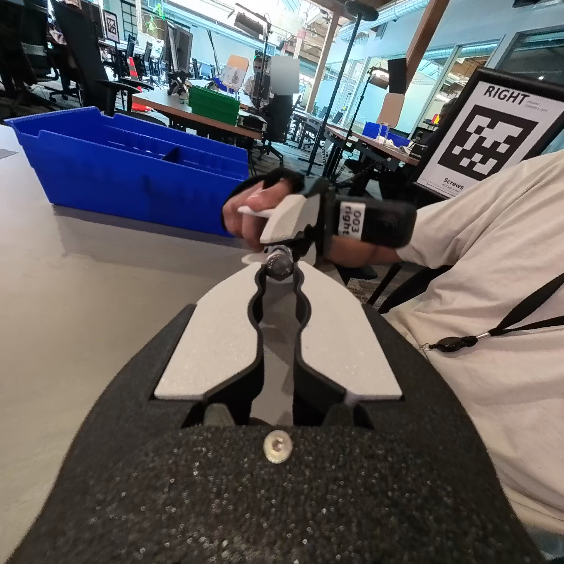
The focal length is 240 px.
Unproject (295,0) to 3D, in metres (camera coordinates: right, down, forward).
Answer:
(0.291, -5.864, 4.933)

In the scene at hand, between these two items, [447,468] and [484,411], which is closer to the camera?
[447,468]

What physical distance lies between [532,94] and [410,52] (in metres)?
3.920

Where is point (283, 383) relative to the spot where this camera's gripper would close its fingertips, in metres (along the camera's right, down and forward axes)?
(0.003, 0.108, 0.086)

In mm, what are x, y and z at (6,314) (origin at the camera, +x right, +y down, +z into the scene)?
(-241, 29, 208)

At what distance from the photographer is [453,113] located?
0.665 meters

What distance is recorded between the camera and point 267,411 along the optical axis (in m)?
0.206

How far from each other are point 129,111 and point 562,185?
269.1 cm

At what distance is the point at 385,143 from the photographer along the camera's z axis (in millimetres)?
2293

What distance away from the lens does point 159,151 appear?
47.7 cm

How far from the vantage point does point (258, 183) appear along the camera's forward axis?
251 millimetres

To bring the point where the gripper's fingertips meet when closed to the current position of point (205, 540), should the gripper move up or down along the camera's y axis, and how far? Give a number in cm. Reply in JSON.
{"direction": "down", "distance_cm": 5.1}

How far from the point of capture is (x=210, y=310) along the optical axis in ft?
0.299

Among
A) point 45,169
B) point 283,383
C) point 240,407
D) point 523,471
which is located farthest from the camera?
point 45,169

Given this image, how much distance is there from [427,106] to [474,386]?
579.9 cm

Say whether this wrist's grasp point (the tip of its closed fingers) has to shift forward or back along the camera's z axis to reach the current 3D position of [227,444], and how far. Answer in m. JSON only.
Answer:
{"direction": "back", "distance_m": 0.094}

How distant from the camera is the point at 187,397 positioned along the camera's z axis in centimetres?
6.2

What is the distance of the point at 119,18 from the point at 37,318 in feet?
24.691

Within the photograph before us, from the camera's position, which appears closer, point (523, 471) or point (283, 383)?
point (283, 383)

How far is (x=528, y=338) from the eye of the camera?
28.5 cm

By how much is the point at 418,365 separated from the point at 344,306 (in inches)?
1.26

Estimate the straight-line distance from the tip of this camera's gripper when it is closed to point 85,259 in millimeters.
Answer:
271

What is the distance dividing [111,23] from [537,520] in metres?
5.464

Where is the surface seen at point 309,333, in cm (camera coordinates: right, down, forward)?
(0.9, 1.8, 8.1)

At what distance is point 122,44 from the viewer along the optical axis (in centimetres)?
405.2

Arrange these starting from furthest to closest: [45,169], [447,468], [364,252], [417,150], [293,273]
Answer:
[417,150] > [364,252] > [45,169] > [293,273] > [447,468]

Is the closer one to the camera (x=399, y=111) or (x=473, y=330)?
(x=473, y=330)
